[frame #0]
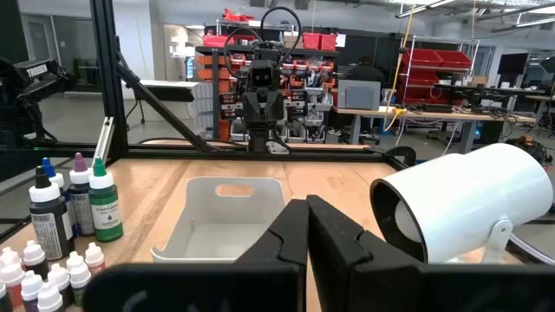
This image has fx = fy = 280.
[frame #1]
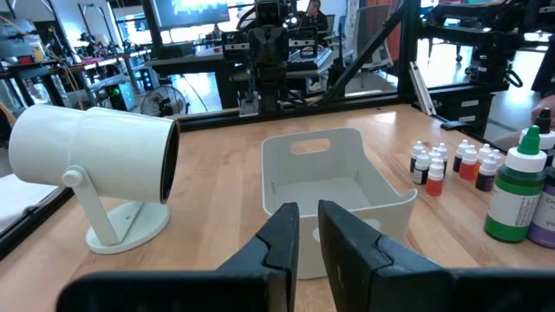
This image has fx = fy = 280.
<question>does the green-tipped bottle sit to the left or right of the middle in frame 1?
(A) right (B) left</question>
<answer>A</answer>
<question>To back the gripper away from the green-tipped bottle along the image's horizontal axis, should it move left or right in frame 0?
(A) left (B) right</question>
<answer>B</answer>
